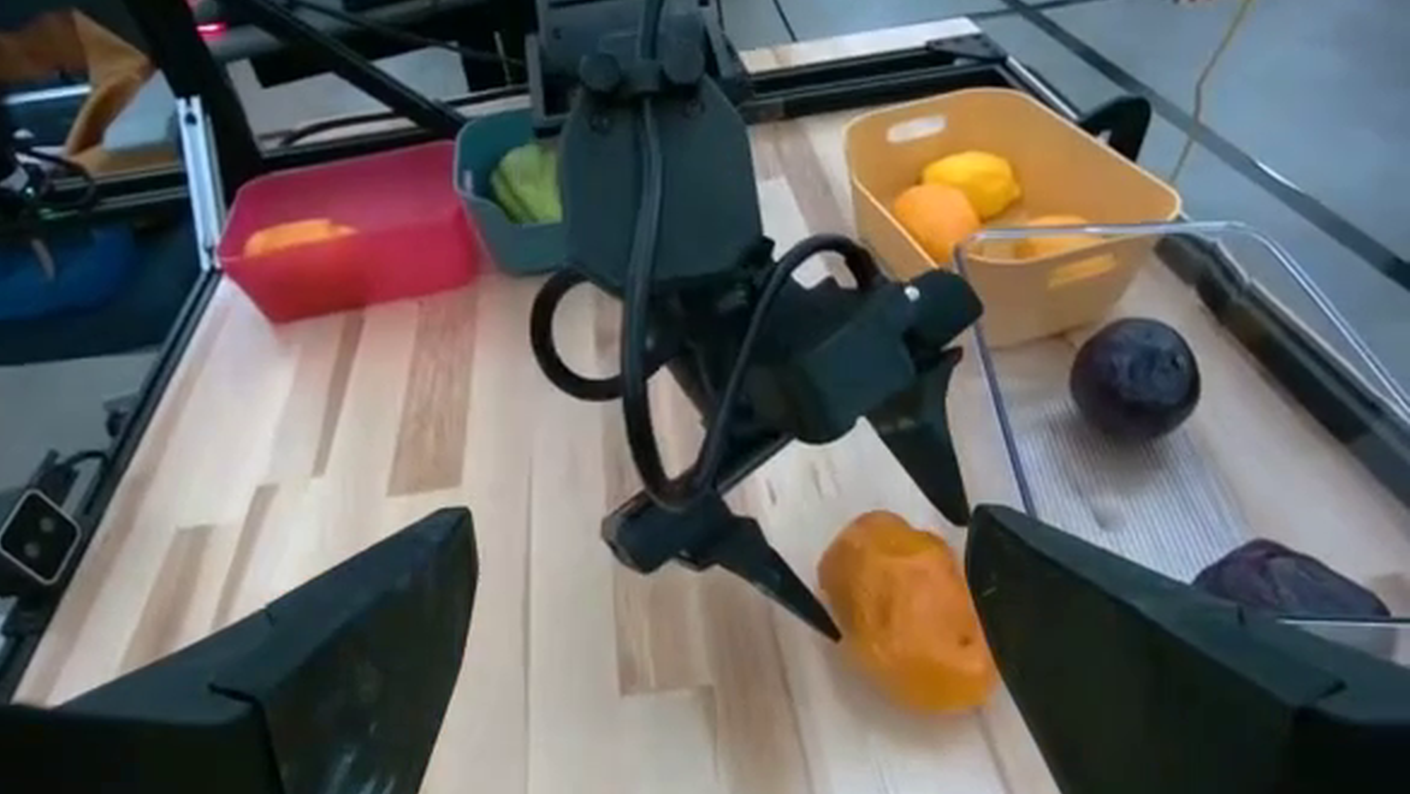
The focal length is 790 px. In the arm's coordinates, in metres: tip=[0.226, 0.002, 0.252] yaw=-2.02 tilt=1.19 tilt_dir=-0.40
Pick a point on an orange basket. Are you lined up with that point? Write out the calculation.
Orange basket: pixel (1050, 294)
Where the gripper would land if lowered straight down: below the image
Error right in the image ~ 0.201 m
Error up in the image ~ 0.322 m
Image right, in the arm's axes = (cos(yaw), sin(yaw)) = (cos(-2.02), sin(-2.02)) = (-0.434, -0.901)
Image up, in the arm's axes = (-sin(yaw), cos(yaw)) = (0.901, -0.434)
Move = error right * image right + error up * image up = 0.201 * (-0.434, -0.901) + 0.322 * (0.901, -0.434) = (0.203, -0.321) m
New position = tip + move = (0.226, 0.002) + (0.203, -0.321) = (0.429, -0.319) m
Length of the move = sqrt(0.203**2 + (-0.321)**2) = 0.380 m
Lined up (within 0.02 m)? 0.380 >= 0.02, so no
